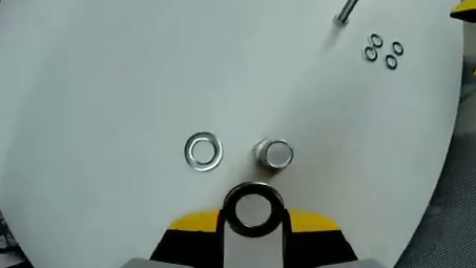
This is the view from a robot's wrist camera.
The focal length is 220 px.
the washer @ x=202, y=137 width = 0.036 metres.
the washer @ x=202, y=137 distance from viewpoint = 0.207 metres.
